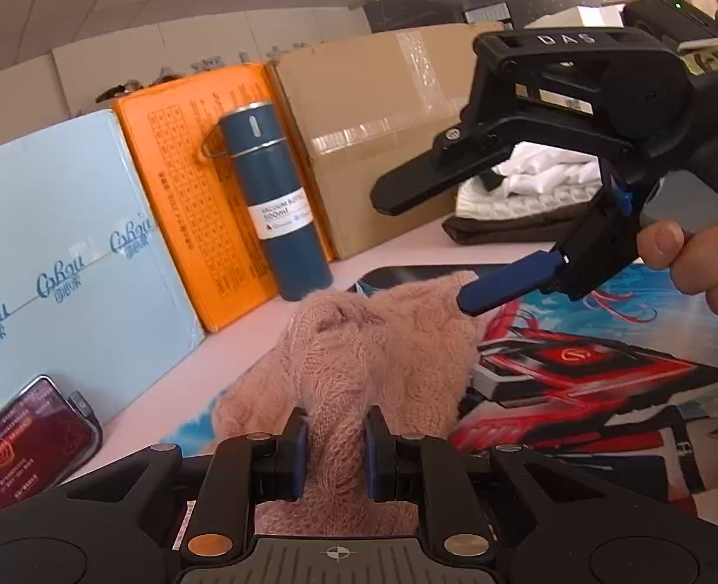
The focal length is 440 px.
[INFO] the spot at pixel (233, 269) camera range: 0.493 meters
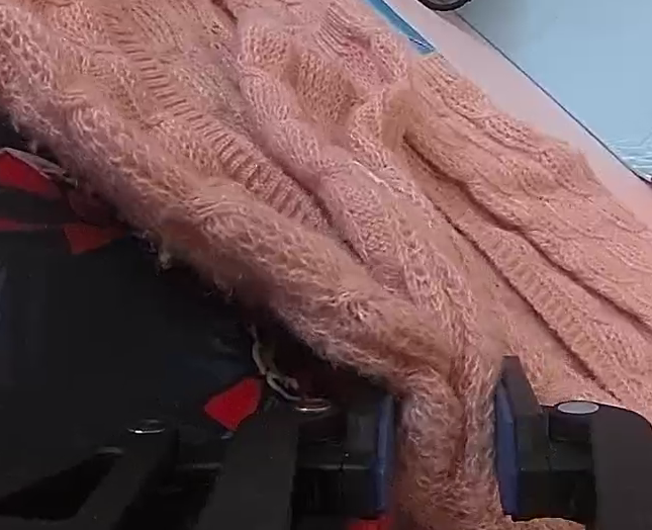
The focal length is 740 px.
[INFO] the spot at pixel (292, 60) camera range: 0.232 meters
